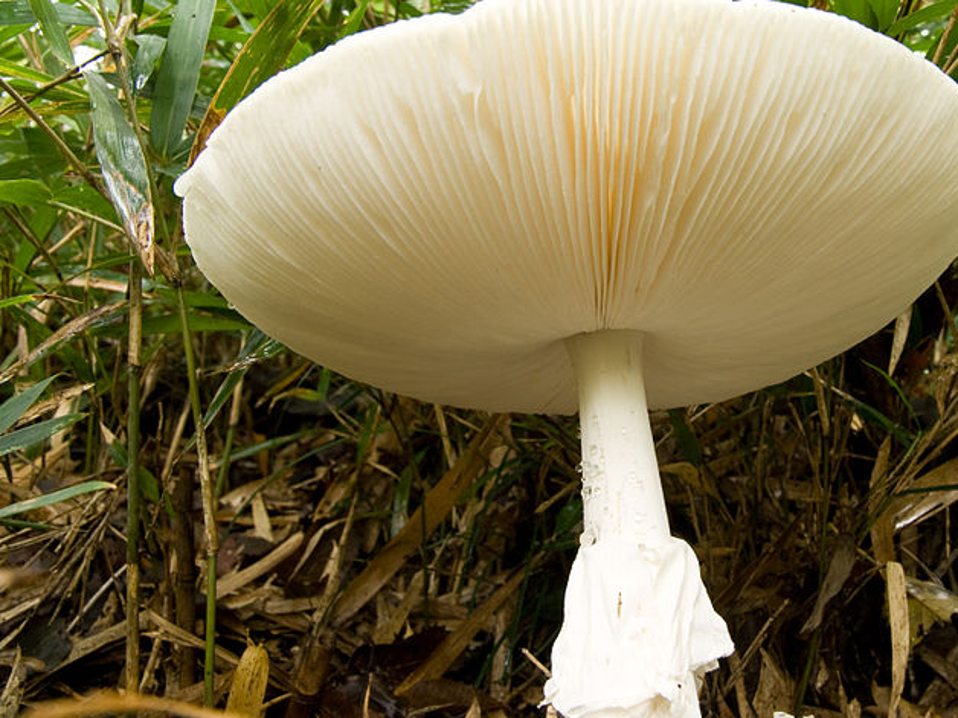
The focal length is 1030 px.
- Camera distance of the mushroom stalk base at x=627, y=578? A rough figure will do.
- About 9 inches
- What's the range from the camera to the grass stalk at x=133, y=490? A rough figure will do.
- About 10 inches
- Could you check which is nearer to the camera, the surface at x=301, y=415 or the dry brown leaf at x=420, y=523?
- The dry brown leaf at x=420, y=523
- By how much does the camera's distance to the bamboo leaf at x=122, y=165 exceed its distance to the surface at x=444, y=95? A rough figure will do.
- About 2 inches
- Now find how far the white mushroom cap at x=592, y=195 is from the mushroom stalk base at x=627, y=578. A rough figure will do.
- About 3 inches
- How far are the bamboo leaf at x=122, y=165 and the grass stalk at x=133, y=490 from each other? A rough figure will do.
- About 3 inches
- I'd like to know the distance between the surface at x=340, y=136 and the dry brown leaf at x=420, y=523. A rough figure will do.
- About 7 inches
